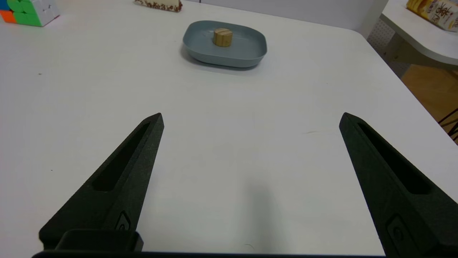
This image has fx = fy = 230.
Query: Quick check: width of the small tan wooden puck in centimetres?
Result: around 3.1cm
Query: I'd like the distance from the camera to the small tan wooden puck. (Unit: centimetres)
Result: around 38.8cm
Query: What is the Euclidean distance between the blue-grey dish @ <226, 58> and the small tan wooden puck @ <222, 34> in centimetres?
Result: around 7.7cm
